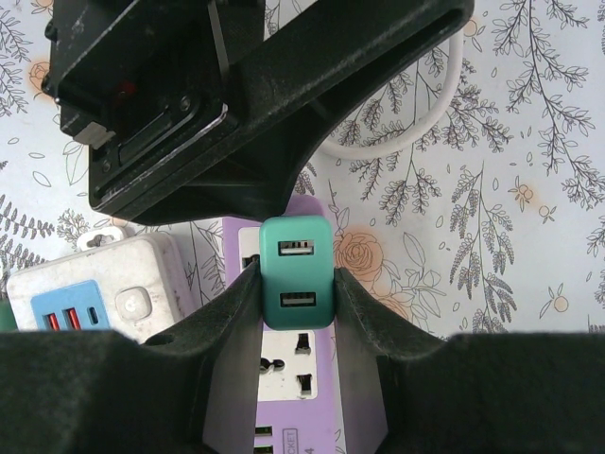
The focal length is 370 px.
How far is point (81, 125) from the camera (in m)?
0.09
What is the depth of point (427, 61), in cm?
20.3
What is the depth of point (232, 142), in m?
0.09
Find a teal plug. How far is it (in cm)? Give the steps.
Location: (297, 248)
Endpoints: (295, 217), (299, 328)
Span in pixels = sqrt((299 - 295)**2 + (328 - 217)**2) = 111 px
True span ~ 3.9 cm
Distance = focal length * true span / span in pixels = 370 * 3.9 / 111 = 13.0 cm
